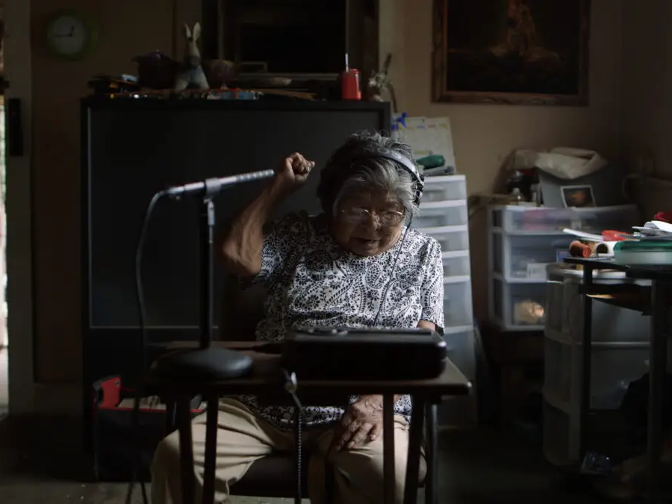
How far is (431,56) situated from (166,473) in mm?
2629

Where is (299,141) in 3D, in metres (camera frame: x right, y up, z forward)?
(-0.15, 0.44, 3.01)

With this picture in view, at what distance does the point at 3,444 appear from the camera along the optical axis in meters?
3.19

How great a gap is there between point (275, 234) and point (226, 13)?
6.60 feet

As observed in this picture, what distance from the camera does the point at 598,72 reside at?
367cm

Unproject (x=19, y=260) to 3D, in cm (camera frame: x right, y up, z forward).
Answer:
(-148, -4, 362)

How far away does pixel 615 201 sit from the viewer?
3.55 m

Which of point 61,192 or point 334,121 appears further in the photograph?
point 61,192

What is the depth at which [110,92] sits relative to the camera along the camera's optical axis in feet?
9.99

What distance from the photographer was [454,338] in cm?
328

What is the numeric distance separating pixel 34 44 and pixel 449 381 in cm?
317

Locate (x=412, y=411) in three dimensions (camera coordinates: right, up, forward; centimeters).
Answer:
(13, -27, 127)

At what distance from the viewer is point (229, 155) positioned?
3.03 meters

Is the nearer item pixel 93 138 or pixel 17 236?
pixel 93 138

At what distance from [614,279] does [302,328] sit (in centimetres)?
161

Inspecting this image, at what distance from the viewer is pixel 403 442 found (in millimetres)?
1583

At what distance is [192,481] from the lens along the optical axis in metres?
1.30

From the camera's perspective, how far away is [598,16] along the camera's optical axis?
12.0 feet

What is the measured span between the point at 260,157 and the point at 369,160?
4.39 ft

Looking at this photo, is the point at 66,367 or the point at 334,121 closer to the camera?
the point at 334,121

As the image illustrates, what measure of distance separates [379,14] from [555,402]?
1900mm
